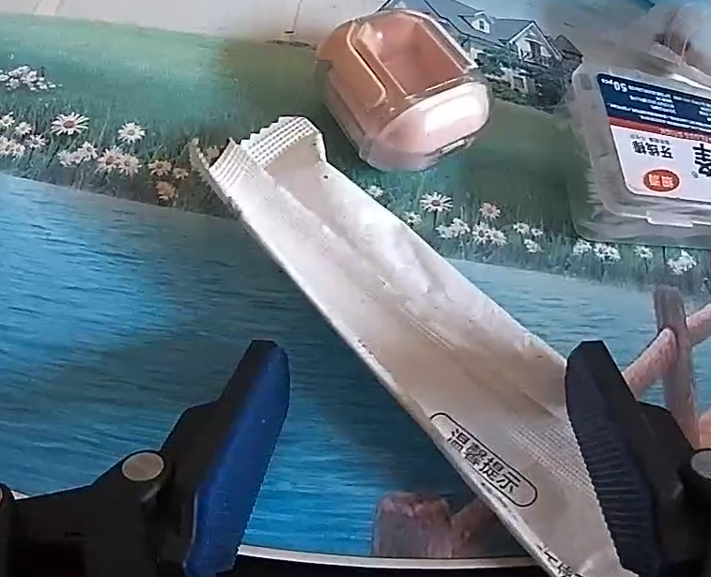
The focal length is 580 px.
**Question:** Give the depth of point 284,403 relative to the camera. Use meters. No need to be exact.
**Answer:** From the viewpoint of this photo, point 284,403 is 0.12 meters away.

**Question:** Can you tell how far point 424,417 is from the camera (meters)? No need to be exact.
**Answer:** Point 424,417 lies at roughly 0.13 meters from the camera.

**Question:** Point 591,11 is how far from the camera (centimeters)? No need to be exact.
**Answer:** From where the picture was taken, point 591,11 is about 20 centimeters away.

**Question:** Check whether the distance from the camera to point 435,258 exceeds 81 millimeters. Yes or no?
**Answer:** Yes.

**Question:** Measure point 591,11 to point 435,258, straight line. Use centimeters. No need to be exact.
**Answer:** Straight-line distance, point 591,11 to point 435,258: 14 centimeters.

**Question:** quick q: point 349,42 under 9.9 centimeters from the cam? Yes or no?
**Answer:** No.

